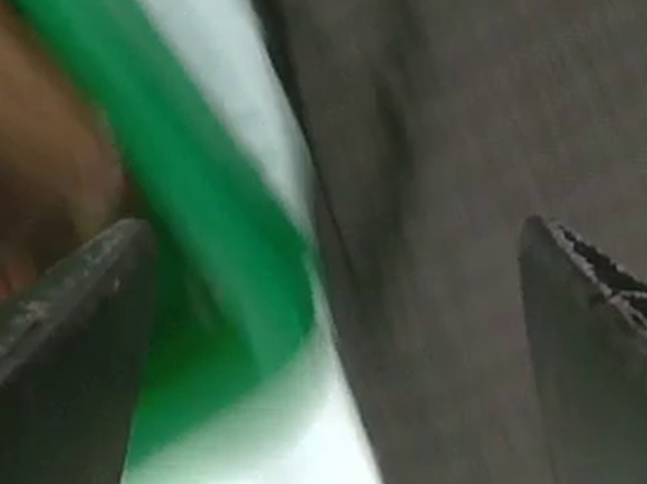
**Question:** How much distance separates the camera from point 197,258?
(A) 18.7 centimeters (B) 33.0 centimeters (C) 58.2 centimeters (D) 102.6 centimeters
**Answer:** A

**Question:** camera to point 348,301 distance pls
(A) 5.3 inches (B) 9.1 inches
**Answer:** B

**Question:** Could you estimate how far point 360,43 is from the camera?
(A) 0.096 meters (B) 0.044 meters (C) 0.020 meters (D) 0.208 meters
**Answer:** D

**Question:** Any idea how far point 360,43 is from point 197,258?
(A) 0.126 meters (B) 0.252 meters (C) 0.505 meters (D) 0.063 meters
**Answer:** D

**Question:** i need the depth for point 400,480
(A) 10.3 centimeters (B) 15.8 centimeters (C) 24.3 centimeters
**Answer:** C

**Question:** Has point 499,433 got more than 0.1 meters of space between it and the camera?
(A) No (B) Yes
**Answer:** B

